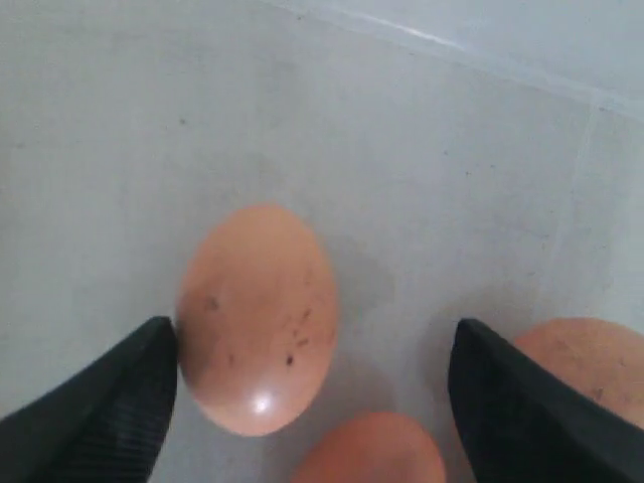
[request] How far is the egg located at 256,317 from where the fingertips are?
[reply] Approx. 17 mm
